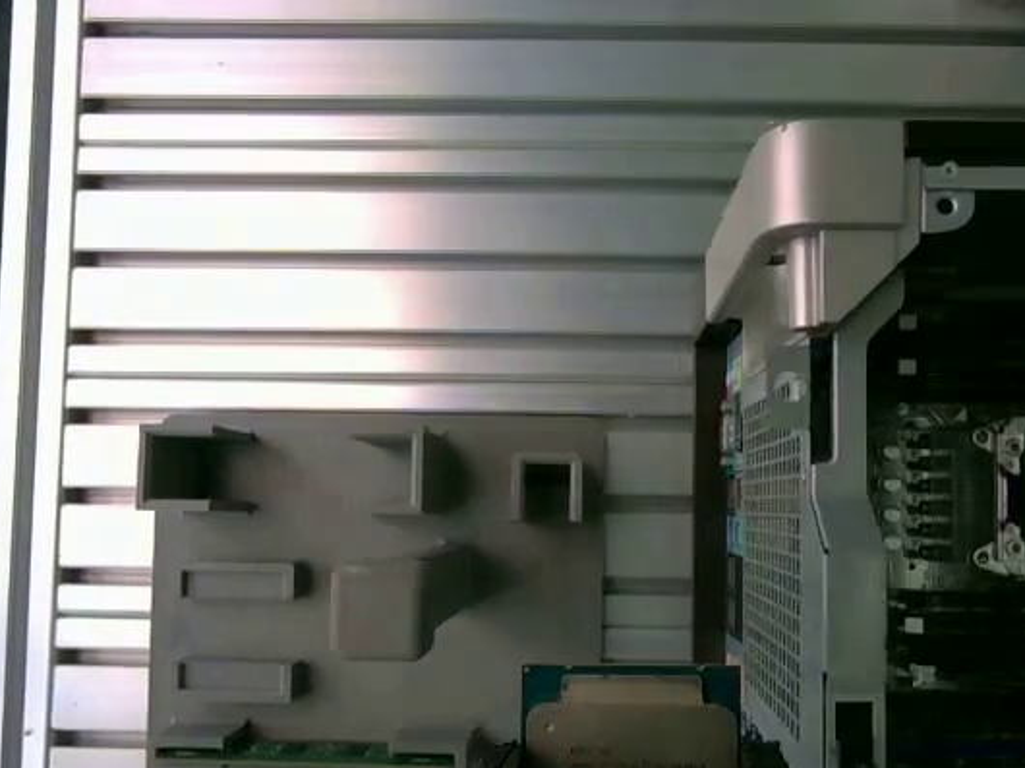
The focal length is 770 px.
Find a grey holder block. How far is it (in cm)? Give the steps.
Pixel: (387, 604)
Opposite edges: (404, 558), (404, 660)
Apparent span = 660 - 558 = 102 px
True span ≈ 3.0 cm
Distance = focal length * true span / apparent span = 770 * 3.0 / 102 = 22.6 cm
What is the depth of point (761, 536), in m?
0.29
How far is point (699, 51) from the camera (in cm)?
38.6
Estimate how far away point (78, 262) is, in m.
0.39
